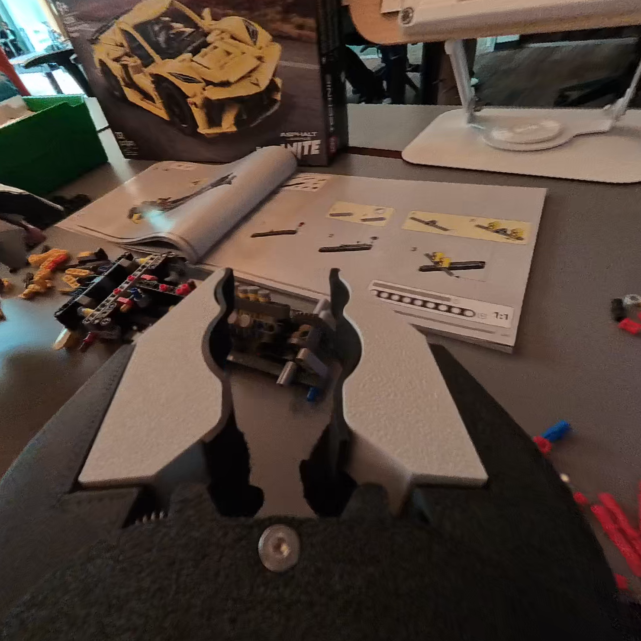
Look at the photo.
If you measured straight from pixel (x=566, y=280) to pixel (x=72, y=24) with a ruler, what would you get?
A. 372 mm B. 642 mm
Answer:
B. 642 mm
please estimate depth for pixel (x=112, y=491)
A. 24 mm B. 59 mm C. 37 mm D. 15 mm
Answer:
B. 59 mm
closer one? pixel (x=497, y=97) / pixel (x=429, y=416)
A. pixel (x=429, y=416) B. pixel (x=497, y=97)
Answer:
A. pixel (x=429, y=416)
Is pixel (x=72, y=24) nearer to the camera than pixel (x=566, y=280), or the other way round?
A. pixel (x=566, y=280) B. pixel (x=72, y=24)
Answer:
A. pixel (x=566, y=280)
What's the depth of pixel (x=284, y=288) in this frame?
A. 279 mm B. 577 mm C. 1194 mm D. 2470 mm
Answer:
A. 279 mm
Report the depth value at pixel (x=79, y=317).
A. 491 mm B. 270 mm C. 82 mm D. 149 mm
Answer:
B. 270 mm
